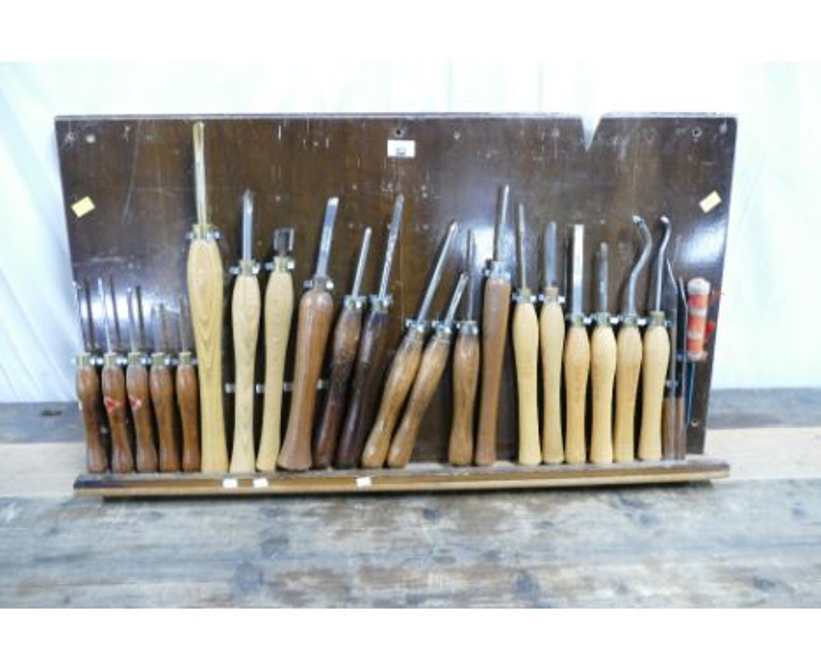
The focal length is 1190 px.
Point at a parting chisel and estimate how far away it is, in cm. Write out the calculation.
Pixel: (309, 353)
Edges: (292, 469), (334, 199)
Size in pixels = √((334 - 292)² + (469 - 199)²) = 273 px
Real size ≈ 41.3 cm
Distance from the camera = focal length × real size / size in pixels = 1190 × 41.3 / 273 = 180.0 cm
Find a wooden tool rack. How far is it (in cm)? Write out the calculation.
Pixel: (435, 193)
Edges: (67, 225), (720, 251)
Size in pixels = √((720 - 67)² + (251 - 225)²) = 654 px
Real size ≈ 100.0 cm
Distance from the camera = focal length × real size / size in pixels = 1190 × 100.0 / 654 = 182.0 cm
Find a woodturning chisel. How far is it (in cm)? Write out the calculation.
Pixel: (207, 314)
Edges: (200, 121), (214, 469)
Size in pixels = √((214 - 200)² + (469 - 121)²) = 348 px
Real size ≈ 52.6 cm
Distance from the camera = focal length × real size / size in pixels = 1190 × 52.6 / 348 = 179.9 cm
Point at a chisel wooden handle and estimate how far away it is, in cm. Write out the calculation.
Pixel: (274, 363)
Edges: (267, 470), (281, 270)
Size in pixels = √((281 - 267)² + (470 - 270)²) = 200 px
Real size ≈ 30.4 cm
Distance from the camera = focal length × real size / size in pixels = 1190 × 30.4 / 200 = 180.9 cm
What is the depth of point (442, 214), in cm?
183.2
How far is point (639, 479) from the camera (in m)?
1.86
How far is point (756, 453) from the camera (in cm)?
199.2
